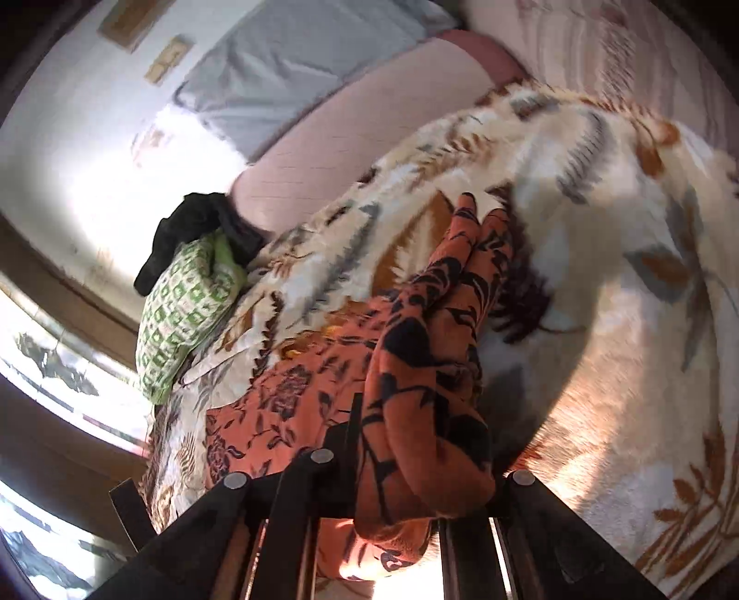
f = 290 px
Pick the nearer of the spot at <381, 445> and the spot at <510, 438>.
The spot at <381, 445>
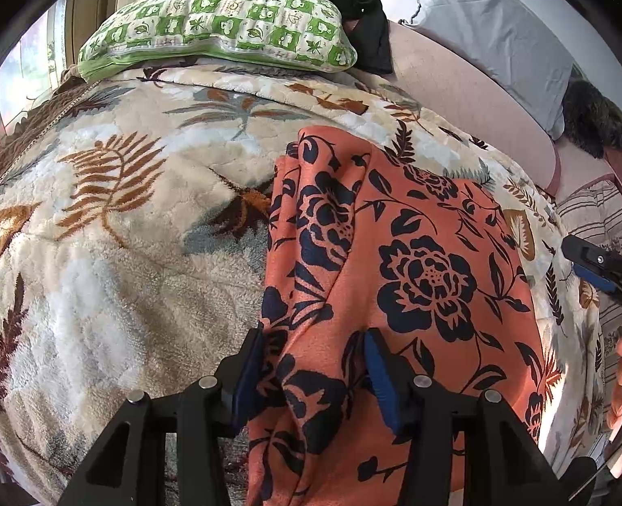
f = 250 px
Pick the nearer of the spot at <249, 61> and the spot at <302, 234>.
The spot at <302, 234>
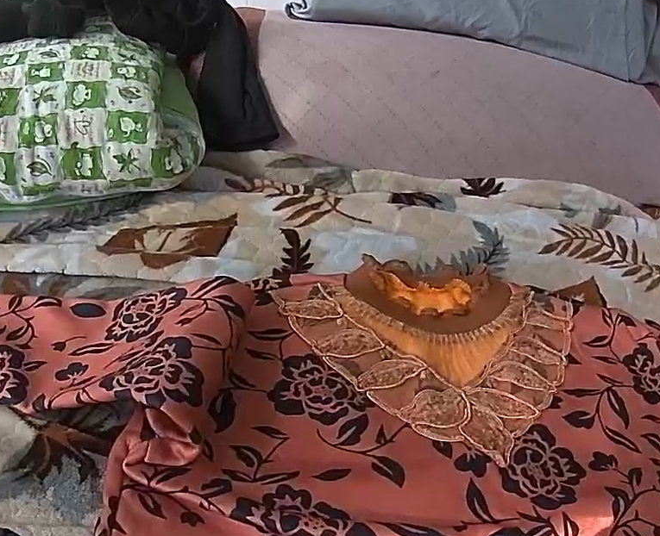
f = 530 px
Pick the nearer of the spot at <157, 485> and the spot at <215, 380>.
The spot at <157, 485>
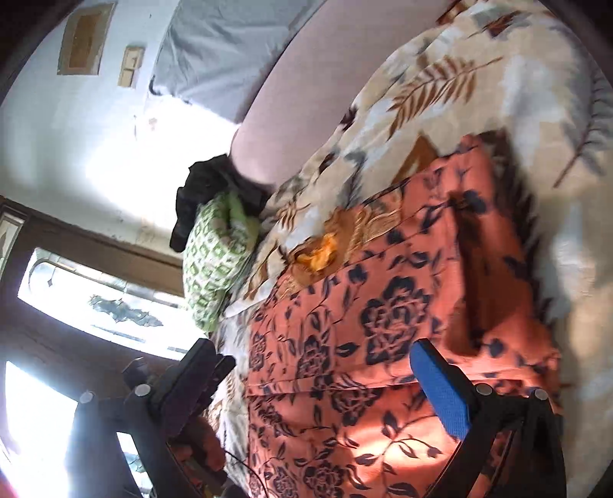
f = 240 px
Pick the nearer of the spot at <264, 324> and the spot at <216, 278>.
The spot at <264, 324>
